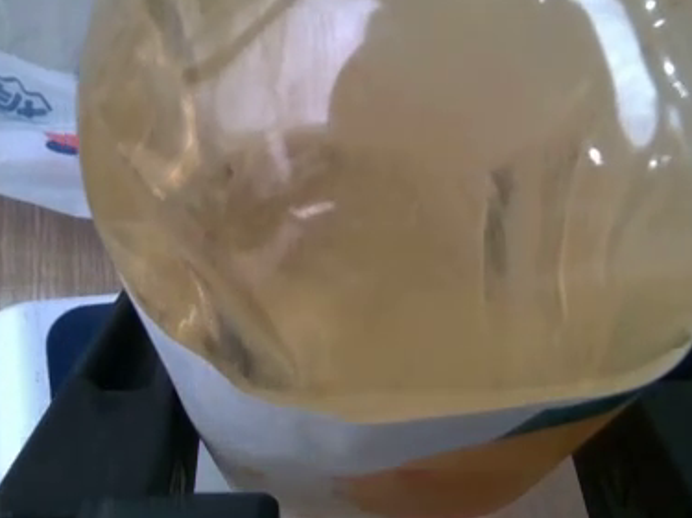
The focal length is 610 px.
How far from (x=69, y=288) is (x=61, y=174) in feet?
0.17

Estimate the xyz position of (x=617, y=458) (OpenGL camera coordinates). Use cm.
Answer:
(3.5, -2.6, -8.1)

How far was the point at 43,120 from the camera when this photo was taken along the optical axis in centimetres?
24.8

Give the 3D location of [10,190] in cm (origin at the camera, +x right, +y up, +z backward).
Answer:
(-11.1, 2.3, -19.2)

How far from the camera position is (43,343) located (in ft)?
0.51

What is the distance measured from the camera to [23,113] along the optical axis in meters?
0.24

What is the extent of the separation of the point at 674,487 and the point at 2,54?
28.5 centimetres

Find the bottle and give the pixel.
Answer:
(427, 183)

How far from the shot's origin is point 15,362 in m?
0.15

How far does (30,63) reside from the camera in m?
0.26

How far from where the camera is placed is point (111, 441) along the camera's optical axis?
71mm

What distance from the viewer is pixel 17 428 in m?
0.15

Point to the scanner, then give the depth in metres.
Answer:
(2, 404), 0.151 metres

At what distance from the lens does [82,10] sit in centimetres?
29.4
